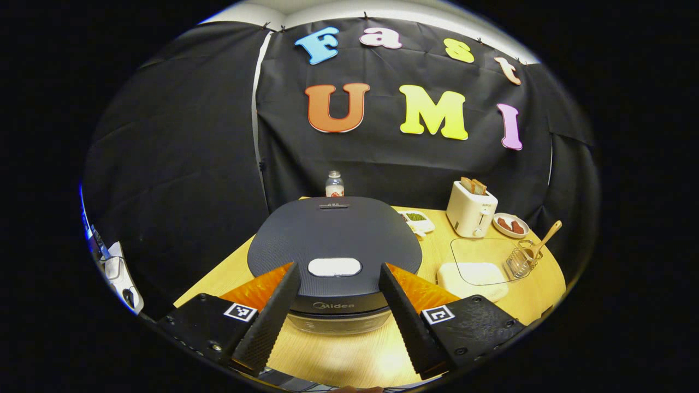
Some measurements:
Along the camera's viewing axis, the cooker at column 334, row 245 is 18 centimetres out.
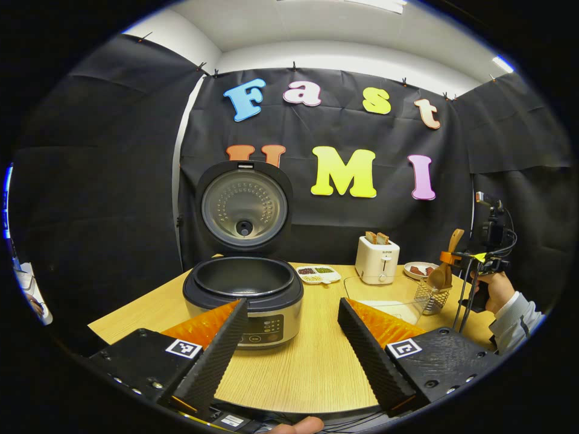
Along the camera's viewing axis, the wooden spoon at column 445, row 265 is 33 centimetres out.
